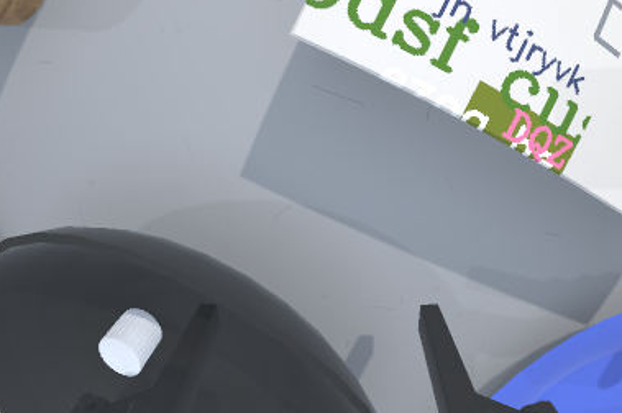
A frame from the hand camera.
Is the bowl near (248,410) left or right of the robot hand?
Confirmed: left.

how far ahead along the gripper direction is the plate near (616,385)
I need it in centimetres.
That'd be 2.4 centimetres.

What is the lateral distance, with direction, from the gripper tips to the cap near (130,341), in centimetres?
Probably 8.1 centimetres to the left.

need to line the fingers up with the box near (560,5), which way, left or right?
Right, that's it.

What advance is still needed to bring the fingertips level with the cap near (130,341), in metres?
Around 0.013 metres to go.

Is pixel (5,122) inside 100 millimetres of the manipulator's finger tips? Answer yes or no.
No

